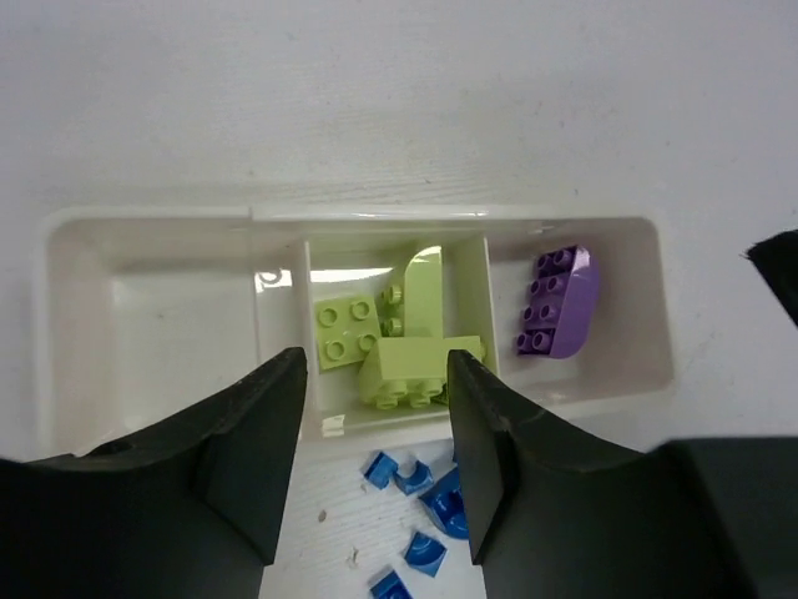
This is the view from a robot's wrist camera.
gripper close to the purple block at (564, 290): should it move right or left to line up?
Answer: right
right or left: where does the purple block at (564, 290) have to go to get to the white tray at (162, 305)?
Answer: left
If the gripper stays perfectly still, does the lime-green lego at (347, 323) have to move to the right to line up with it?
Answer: Yes
